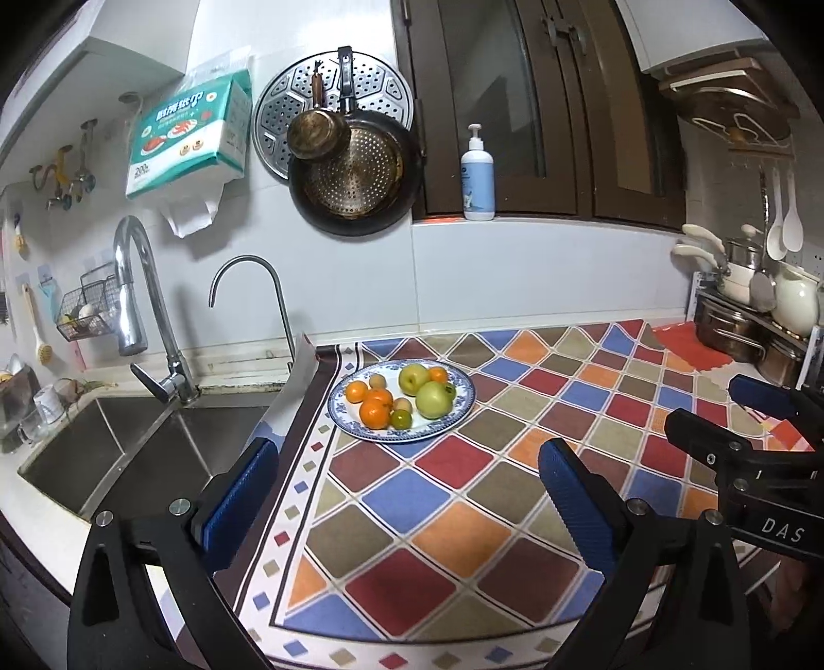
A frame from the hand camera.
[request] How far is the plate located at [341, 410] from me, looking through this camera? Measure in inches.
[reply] approx. 18in
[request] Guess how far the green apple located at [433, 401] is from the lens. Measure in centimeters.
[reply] approx. 41cm
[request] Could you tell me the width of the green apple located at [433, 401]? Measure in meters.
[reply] approx. 0.04m
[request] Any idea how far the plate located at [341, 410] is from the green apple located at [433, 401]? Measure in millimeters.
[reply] approx. 139mm
